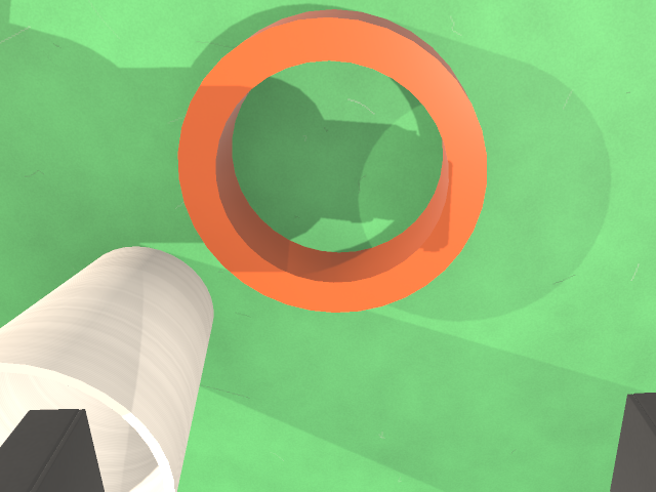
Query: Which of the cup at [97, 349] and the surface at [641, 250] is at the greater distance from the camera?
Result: the surface at [641, 250]
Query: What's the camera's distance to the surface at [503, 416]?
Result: 27.4 cm
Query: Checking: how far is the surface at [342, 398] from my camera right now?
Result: 27.6 cm
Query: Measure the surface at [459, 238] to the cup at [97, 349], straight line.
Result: 11.7 cm
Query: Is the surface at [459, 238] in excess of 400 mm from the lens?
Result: no
